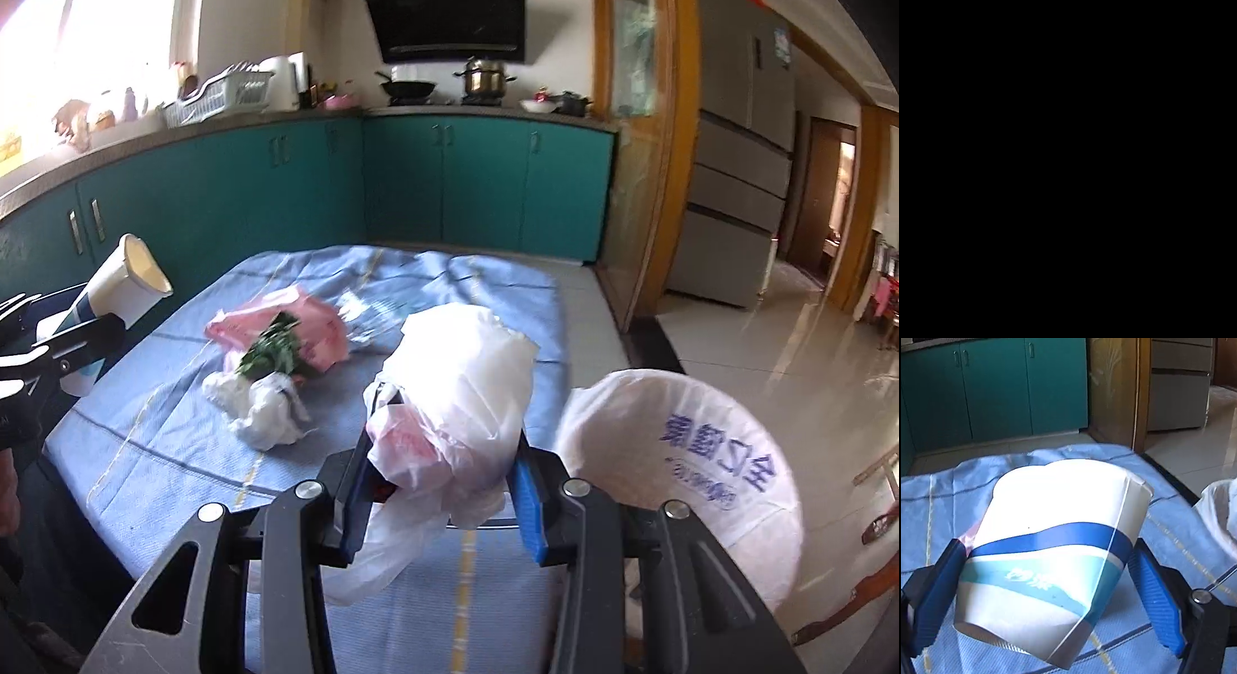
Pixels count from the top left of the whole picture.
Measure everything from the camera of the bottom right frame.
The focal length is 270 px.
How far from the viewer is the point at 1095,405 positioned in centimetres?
177.4

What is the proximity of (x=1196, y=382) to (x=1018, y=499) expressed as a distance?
2.194 m

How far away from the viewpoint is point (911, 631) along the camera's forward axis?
0.207 feet

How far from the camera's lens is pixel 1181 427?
6.572 feet

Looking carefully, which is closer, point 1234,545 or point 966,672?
point 966,672

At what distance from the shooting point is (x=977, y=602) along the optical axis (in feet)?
0.293

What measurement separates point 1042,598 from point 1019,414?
1792 mm

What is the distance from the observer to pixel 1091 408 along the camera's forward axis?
1.839 meters

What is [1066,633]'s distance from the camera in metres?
0.083

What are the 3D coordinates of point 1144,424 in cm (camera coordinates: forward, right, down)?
(155.0, 46.9, -48.4)

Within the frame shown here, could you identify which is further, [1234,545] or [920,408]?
[920,408]

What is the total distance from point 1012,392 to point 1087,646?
1.689 meters

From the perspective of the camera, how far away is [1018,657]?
21.6cm

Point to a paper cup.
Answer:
(1053, 564)

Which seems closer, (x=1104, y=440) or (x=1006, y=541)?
(x=1006, y=541)

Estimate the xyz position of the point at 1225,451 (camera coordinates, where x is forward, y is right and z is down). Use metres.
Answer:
(1.732, 1.169, -0.362)

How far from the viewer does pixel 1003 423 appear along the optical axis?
1.725 m

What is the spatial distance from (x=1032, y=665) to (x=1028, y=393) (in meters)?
1.719
